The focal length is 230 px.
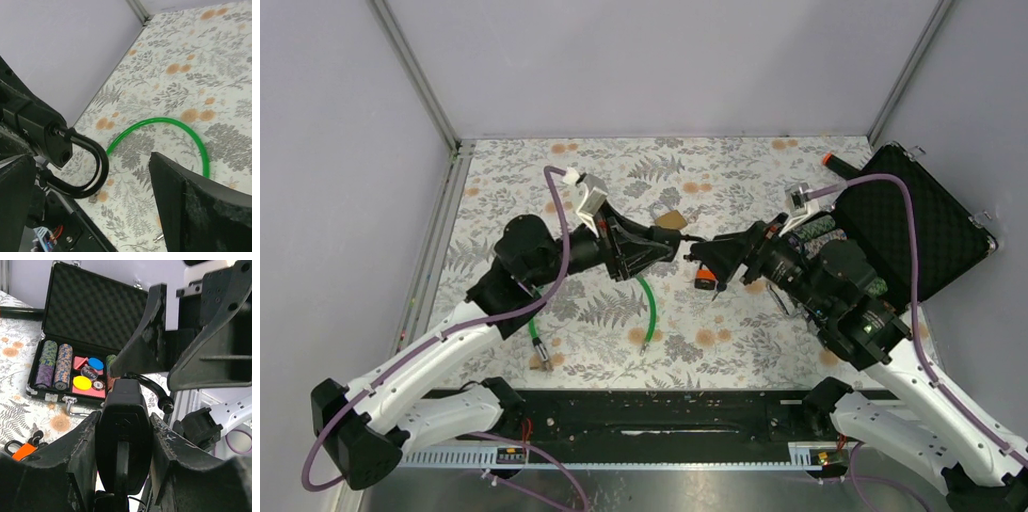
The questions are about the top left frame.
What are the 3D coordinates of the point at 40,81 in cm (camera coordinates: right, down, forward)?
(-30.1, -15.8, 76.3)

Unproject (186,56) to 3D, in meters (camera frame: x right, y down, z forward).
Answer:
(0.167, -0.197, 0.671)

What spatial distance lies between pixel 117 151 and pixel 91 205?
0.16m

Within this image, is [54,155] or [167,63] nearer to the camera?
[54,155]

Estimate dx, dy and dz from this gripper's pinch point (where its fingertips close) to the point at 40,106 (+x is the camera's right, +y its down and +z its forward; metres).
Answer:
(-0.053, -0.037, 0.043)

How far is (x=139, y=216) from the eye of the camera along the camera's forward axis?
1.596ft

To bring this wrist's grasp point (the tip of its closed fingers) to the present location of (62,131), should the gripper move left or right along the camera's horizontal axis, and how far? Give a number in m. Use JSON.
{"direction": "left", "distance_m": 0.026}

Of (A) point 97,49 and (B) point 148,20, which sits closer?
(A) point 97,49

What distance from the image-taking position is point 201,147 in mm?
484

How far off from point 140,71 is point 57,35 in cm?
31.1

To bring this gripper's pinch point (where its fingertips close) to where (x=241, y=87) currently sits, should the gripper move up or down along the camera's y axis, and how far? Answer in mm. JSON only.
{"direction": "up", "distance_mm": 102}

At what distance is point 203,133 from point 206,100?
8.9cm

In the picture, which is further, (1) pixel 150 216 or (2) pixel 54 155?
(1) pixel 150 216

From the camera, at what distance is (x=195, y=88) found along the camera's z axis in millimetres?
587

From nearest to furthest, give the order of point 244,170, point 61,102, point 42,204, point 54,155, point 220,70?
point 54,155 < point 244,170 < point 42,204 < point 220,70 < point 61,102

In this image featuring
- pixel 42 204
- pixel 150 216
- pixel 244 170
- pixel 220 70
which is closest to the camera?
pixel 244 170

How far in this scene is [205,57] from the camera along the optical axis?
628mm

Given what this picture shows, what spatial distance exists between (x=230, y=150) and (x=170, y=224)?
39.3cm

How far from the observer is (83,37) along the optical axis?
0.82m

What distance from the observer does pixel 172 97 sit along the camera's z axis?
24.12 inches

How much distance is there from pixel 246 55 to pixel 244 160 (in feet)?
0.86

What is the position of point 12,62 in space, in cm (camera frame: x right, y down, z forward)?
(-36.8, -20.5, 68.8)

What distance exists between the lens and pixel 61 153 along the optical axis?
0.18m

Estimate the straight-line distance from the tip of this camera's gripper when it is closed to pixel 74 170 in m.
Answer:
0.56

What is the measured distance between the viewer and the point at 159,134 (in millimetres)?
573

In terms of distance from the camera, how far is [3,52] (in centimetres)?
66.5

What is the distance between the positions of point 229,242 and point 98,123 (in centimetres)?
67.8
